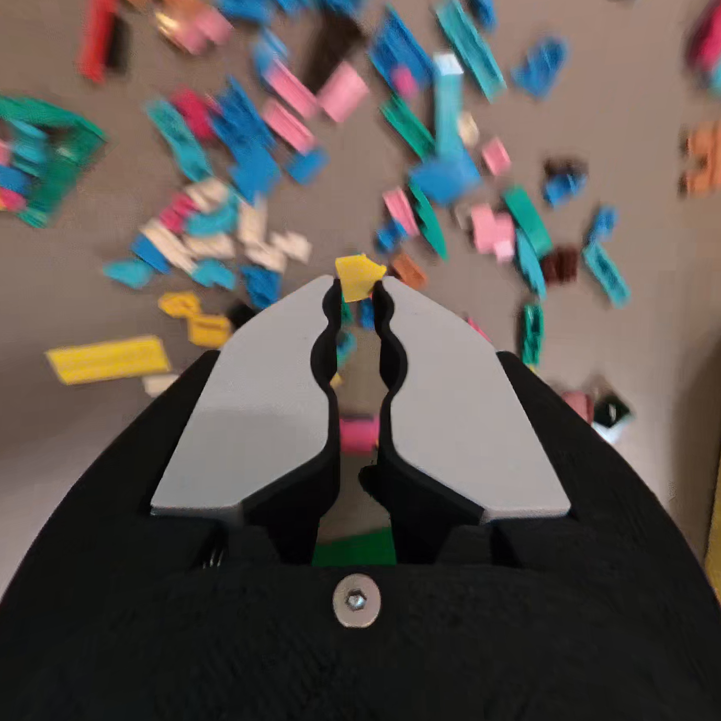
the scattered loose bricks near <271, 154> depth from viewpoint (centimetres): 15.3
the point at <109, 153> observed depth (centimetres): 14.9
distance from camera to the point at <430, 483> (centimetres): 7.1
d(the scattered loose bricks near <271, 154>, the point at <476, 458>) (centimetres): 13.5
